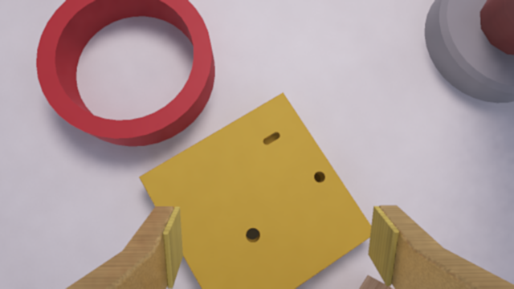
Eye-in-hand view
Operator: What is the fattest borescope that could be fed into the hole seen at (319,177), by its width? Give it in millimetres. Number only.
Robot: 6
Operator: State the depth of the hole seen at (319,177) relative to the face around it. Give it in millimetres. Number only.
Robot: 11
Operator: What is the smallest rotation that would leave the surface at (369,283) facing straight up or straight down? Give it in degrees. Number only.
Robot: 90
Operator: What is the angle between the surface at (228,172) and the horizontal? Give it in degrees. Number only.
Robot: 0
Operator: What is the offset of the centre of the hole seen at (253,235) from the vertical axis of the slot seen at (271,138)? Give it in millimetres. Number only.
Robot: 54
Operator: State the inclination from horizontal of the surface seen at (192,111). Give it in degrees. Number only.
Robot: 89
